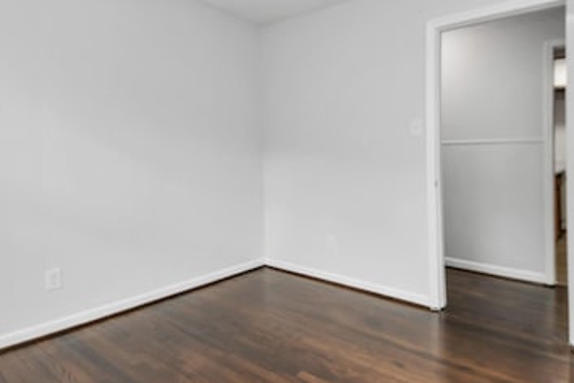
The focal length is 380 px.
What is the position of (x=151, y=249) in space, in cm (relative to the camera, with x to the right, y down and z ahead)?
(-107, 45, 318)

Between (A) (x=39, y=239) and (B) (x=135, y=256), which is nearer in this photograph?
(A) (x=39, y=239)

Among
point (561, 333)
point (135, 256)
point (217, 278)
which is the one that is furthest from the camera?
point (217, 278)

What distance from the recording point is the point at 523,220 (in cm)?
334

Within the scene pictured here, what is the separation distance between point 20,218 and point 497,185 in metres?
3.84

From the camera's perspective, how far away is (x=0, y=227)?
8.02ft

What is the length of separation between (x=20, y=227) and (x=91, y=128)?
77 centimetres

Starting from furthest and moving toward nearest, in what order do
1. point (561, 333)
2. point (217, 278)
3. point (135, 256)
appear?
point (217, 278)
point (135, 256)
point (561, 333)

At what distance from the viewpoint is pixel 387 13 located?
9.75 ft

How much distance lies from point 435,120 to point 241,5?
2.01 meters

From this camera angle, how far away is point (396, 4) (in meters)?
2.90

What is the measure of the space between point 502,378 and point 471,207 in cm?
212

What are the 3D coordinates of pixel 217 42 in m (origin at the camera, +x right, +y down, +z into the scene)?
(-0.63, -1.40, 3.54)

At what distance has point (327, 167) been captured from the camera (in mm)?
3518

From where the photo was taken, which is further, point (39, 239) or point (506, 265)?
point (506, 265)

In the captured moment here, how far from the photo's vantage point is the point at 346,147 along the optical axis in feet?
11.0

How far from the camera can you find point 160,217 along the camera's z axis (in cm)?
322

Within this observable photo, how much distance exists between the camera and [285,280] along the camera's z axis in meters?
3.64

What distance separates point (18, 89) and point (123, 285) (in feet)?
4.98

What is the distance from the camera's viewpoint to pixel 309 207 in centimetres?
369

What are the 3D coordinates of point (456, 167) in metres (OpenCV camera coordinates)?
(1.78, -0.26, 3.82)

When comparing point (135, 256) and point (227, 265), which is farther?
point (227, 265)

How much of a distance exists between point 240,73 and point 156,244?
1.81 metres
